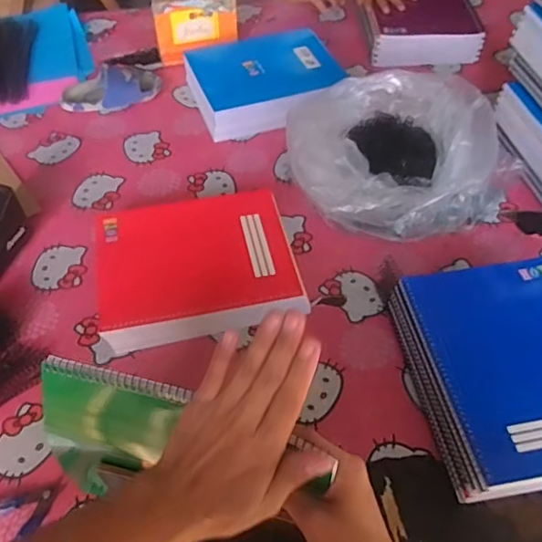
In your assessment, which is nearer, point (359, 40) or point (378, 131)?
point (378, 131)

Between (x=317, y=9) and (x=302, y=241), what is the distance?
68.0cm

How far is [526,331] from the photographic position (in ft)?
2.125

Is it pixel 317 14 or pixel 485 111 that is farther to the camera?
pixel 317 14

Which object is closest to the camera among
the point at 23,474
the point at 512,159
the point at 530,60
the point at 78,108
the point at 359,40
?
the point at 23,474

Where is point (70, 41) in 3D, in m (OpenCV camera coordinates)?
(-0.424, -0.486, 1.182)

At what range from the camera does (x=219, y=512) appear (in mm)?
387

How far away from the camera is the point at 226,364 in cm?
40.6

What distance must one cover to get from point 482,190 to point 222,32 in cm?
63.7

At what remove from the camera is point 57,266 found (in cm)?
79.2

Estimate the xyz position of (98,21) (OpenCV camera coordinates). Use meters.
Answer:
(-0.386, -0.558, 1.246)

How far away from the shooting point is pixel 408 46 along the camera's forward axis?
1.099 meters

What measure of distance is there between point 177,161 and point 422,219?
415mm

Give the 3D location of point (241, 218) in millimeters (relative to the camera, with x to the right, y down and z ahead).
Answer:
(-42, -74, 788)

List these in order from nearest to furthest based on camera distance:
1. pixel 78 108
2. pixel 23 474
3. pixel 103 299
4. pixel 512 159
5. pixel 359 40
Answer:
1. pixel 23 474
2. pixel 103 299
3. pixel 512 159
4. pixel 78 108
5. pixel 359 40

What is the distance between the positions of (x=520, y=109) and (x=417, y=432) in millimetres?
539

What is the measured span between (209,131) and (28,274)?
391mm

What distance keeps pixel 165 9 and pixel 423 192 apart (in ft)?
2.169

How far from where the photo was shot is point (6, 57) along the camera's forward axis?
3.695 feet

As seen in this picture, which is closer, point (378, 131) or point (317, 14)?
point (378, 131)

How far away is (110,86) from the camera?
3.328 ft

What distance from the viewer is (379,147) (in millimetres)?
846

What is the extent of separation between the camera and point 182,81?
1.097 meters
